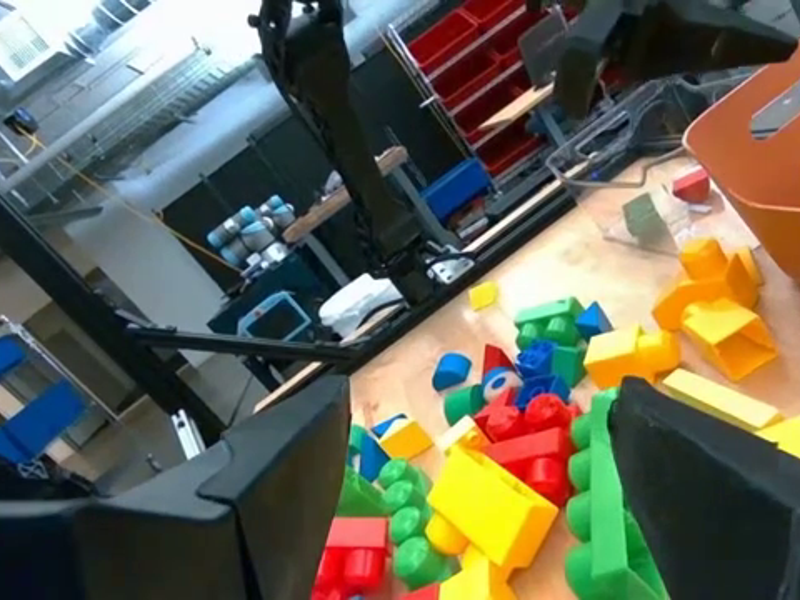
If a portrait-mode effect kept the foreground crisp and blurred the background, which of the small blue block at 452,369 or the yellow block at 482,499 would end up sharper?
the yellow block

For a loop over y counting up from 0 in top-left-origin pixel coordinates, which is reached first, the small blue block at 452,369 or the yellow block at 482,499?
the small blue block

